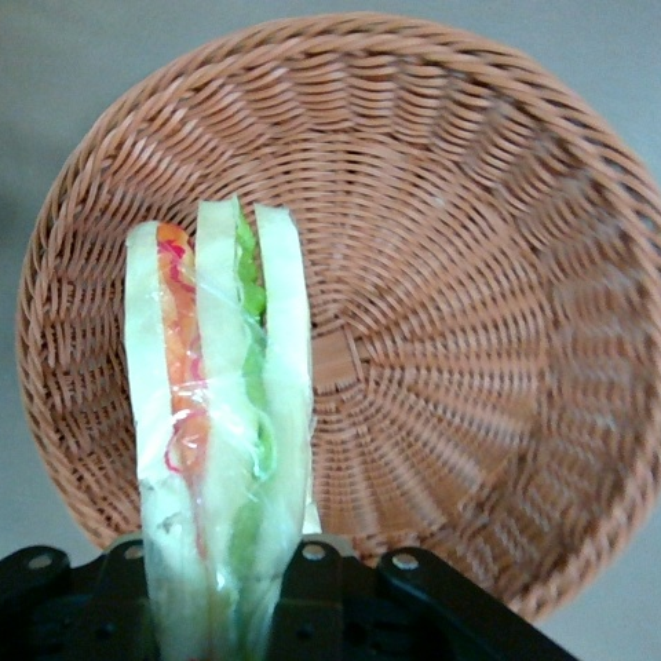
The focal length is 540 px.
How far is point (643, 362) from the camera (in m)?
0.212
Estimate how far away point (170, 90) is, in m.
0.217
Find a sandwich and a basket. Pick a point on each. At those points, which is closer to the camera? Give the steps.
Sandwich: at (215, 413), depth: about 11.6 cm
Basket: at (497, 276), depth: about 24.8 cm
Comparison: 11.6 < 24.8
Answer: sandwich
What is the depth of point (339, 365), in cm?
27.0
